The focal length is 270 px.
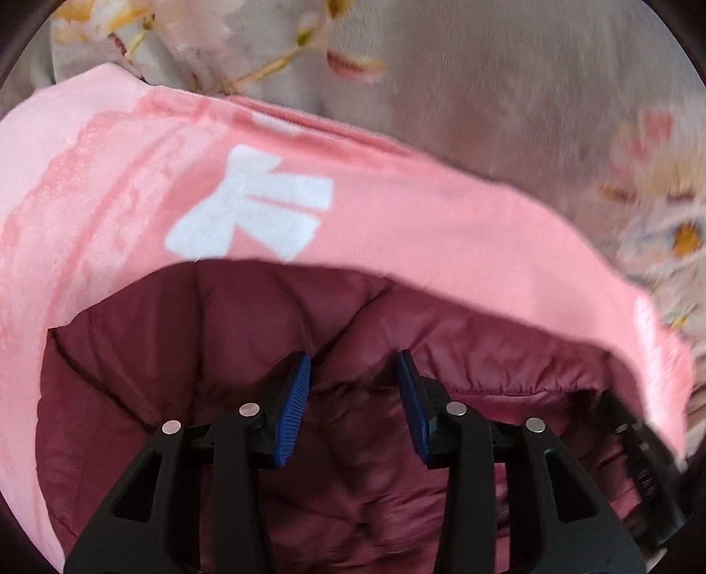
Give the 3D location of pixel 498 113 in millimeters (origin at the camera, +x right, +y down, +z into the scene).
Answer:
(107, -127, 148)

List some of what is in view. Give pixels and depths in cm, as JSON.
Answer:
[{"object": "pink garment", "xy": [397, 212], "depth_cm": 18.7}]

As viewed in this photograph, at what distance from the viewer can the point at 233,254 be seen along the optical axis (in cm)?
14.6

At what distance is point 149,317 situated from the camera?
0.097 m

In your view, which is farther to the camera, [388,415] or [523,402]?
[523,402]

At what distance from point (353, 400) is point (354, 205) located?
0.127m

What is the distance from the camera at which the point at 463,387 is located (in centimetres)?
12.6

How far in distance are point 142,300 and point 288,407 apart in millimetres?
87

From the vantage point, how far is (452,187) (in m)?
0.213

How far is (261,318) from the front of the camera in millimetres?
110

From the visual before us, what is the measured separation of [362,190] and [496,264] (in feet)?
0.373

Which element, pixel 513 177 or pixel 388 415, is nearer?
pixel 388 415

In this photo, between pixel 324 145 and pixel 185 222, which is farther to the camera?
pixel 324 145

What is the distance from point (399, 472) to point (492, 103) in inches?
9.07

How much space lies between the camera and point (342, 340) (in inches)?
4.65

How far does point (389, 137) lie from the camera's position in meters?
0.207

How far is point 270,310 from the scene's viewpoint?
11.3 centimetres

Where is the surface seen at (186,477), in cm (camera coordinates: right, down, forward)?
(-4.6, 5.2, 5.0)
